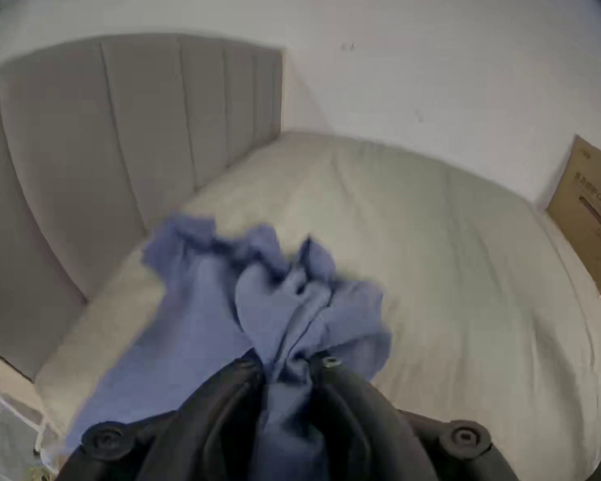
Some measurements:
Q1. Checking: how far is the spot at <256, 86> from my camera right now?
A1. Around 63.7 cm

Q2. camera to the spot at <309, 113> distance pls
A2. Around 92.3 cm

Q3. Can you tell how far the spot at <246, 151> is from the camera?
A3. Around 67.6 cm

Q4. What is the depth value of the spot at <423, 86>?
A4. Around 73.0 cm

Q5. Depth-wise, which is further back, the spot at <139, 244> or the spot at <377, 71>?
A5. The spot at <377, 71>

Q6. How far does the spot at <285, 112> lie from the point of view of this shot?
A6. Around 94.0 cm

